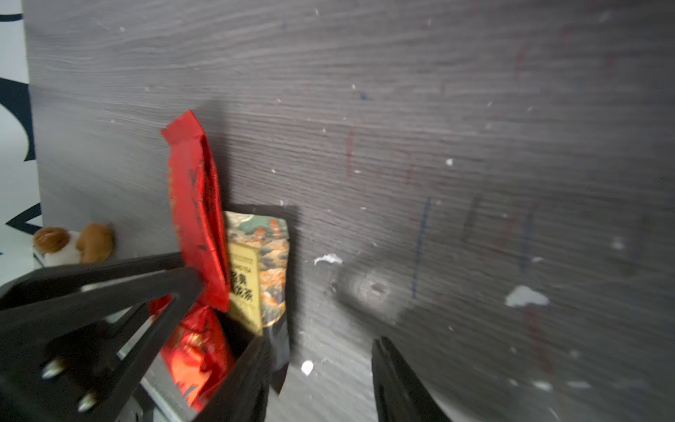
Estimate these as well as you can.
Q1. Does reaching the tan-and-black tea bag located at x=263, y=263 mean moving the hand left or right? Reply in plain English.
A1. The lateral correction needed for the tan-and-black tea bag located at x=263, y=263 is to the left.

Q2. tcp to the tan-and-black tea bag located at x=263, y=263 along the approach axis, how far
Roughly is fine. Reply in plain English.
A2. The along-axis distance from the fingertips to the tan-and-black tea bag located at x=263, y=263 works out to 0.04 m.

